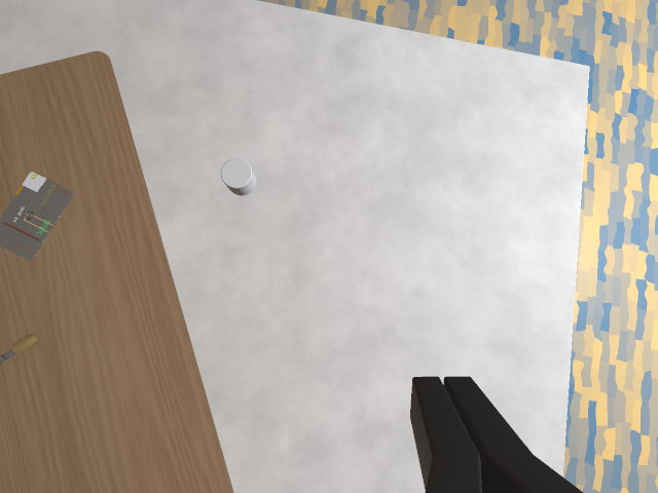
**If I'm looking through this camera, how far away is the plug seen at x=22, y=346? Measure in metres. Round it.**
0.32 metres.

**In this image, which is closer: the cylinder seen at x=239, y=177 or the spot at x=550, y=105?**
The cylinder seen at x=239, y=177.

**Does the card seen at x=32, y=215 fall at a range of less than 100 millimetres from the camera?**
No.

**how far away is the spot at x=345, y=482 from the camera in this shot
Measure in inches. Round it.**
13 inches.

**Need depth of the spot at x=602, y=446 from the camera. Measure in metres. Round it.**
1.03 metres.

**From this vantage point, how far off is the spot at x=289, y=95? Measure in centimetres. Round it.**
39 centimetres.

